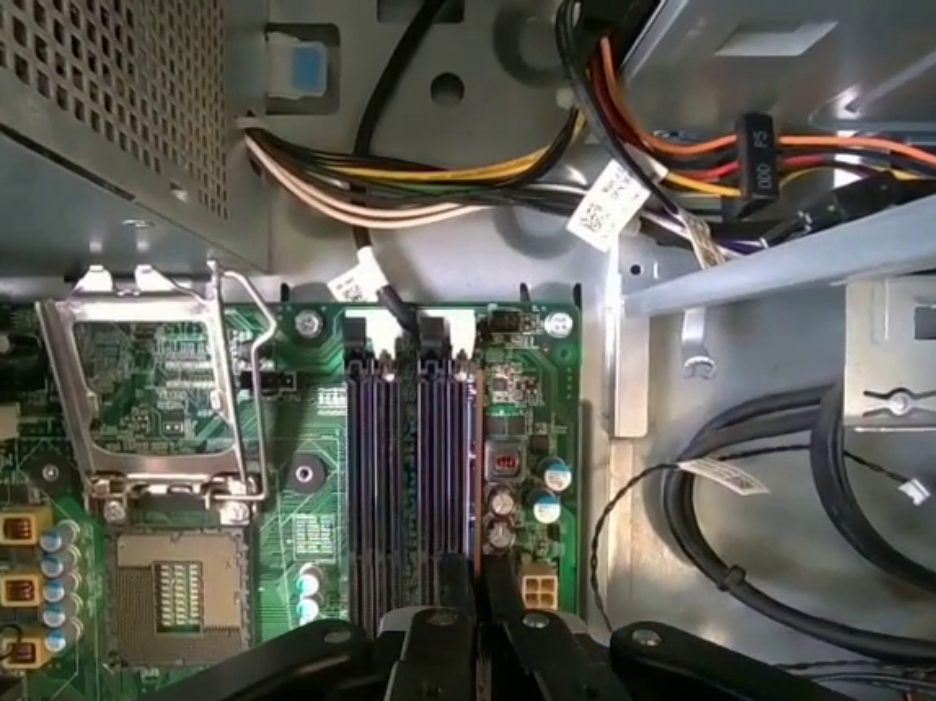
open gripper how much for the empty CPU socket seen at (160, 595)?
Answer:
38 millimeters.
